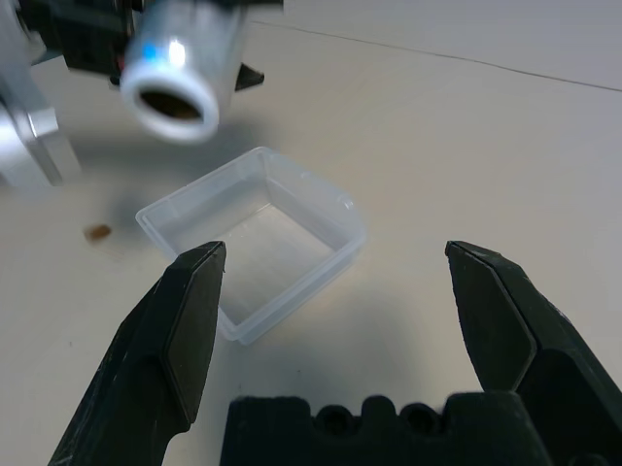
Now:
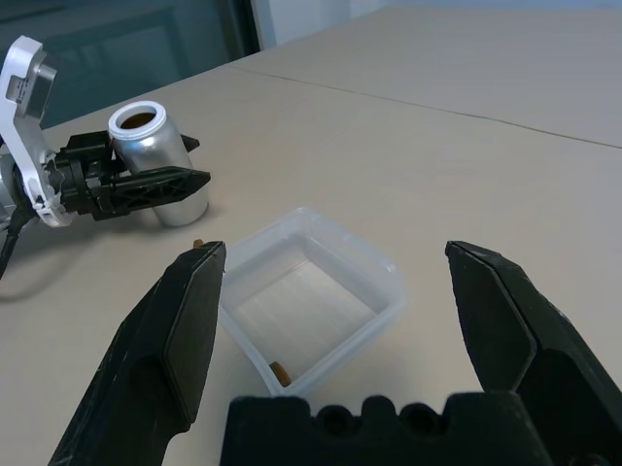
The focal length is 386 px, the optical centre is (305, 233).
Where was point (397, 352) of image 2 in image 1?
[354, 288]
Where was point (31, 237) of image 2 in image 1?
out of view
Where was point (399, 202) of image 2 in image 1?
[364, 142]
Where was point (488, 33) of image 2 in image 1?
out of view
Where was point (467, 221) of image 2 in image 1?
[432, 158]
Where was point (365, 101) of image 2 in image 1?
[335, 43]
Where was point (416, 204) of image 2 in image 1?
[381, 143]
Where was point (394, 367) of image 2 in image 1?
[351, 302]
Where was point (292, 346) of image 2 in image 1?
[248, 286]
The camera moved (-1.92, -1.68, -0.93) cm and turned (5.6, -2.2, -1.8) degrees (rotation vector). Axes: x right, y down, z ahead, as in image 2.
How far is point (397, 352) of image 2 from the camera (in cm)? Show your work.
In image 1: (354, 288)
Lens distortion: small
Without the rotation = (354, 288) rotated by (-5.6, 2.2, 1.8) degrees = (368, 329)
Parallax in x = 368 − 397 = -29 px
Pixels from centre = 368 − 305 = 63 px
Depth = (focal length × move right − pixels from centre × move ahead) ÷ parallax = (386 × (-1.92) − 63 × (-0.93)) ÷ (-29) = (-741.12 − (-58.59)) ÷ (-29) = -682.53 ÷ (-29) = 23.5 cm
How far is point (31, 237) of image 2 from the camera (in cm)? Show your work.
In image 1: out of view, so can't triangulate
Depth by eye ≈ 39.8 cm
